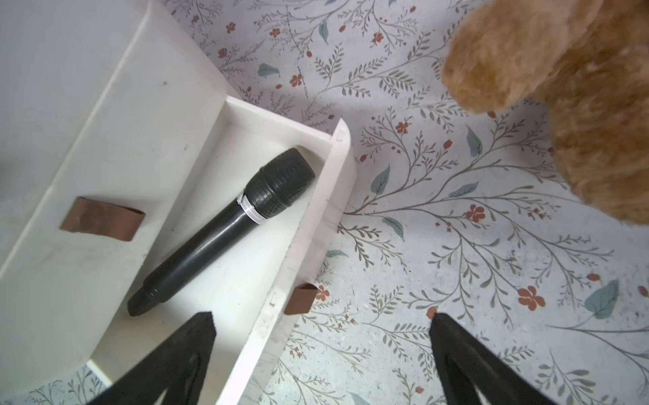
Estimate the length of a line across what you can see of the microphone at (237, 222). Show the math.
Physical span ≈ 23.7 cm
Endpoints: (141, 314), (304, 159)
Span in pixels = √((304 − 141)² + (314 − 159)²) = 225 px
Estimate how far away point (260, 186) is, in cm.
21.0
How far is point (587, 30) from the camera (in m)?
0.160
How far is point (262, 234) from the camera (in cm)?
25.4
